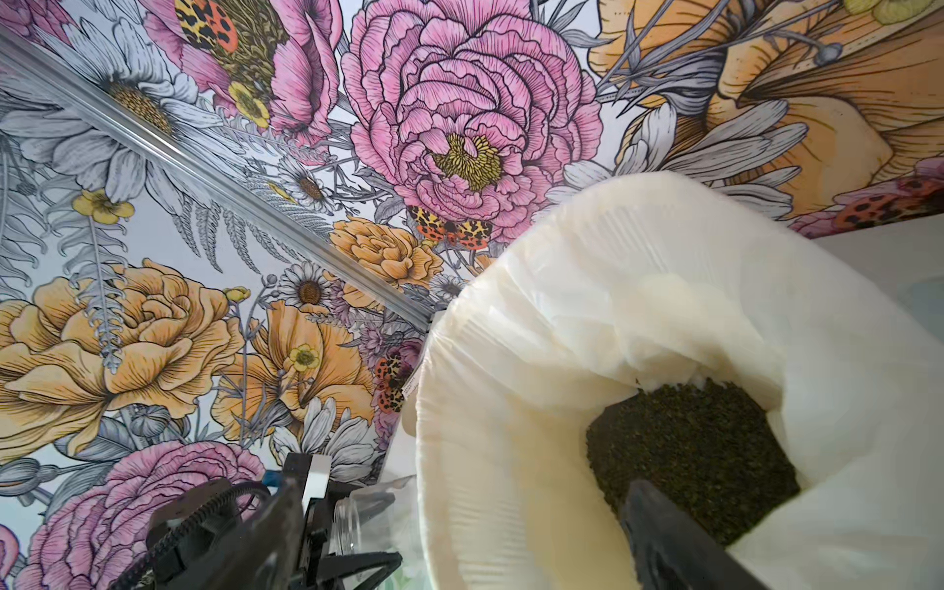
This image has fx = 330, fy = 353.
To center on the white bag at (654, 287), the arm must translate right.
Moving straight along its axis, the tool tip reaches the level of the white bag after 206 millimeters.
